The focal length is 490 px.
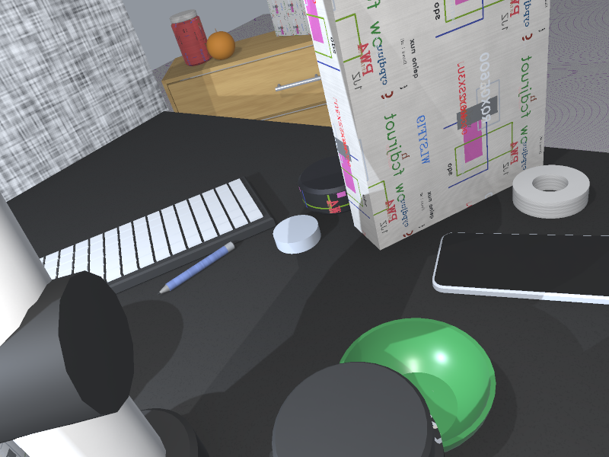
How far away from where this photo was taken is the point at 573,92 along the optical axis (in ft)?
8.214

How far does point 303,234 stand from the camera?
0.519 metres

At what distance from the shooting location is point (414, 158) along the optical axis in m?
0.453

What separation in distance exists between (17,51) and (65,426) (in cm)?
76.7

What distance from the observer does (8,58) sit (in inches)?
31.35

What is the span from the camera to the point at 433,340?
1.174ft

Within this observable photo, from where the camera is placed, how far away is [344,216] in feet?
1.817

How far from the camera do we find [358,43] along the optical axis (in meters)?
0.380

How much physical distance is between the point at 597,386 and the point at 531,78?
28.7 centimetres

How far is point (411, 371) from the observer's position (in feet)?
1.186

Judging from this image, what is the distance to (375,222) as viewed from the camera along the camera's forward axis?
470 millimetres

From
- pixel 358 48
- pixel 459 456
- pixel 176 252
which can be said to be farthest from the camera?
pixel 176 252

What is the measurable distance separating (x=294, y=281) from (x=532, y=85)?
299 mm

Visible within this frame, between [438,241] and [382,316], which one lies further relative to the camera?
[438,241]

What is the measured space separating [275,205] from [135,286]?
7.53 inches

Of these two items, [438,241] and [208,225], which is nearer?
[438,241]

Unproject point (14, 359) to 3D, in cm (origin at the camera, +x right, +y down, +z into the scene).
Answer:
(-13.0, 5.9, 21.7)

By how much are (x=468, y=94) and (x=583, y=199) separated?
0.149m

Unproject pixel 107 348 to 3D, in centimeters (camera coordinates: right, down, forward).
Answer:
(-10.4, 6.3, 25.7)

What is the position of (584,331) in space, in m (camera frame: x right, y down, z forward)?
(0.206, 0.076, 0.358)

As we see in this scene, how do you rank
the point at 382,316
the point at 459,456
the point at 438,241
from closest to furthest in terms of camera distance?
1. the point at 459,456
2. the point at 382,316
3. the point at 438,241

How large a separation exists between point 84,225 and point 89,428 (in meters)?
0.494

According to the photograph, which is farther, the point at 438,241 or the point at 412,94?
the point at 438,241
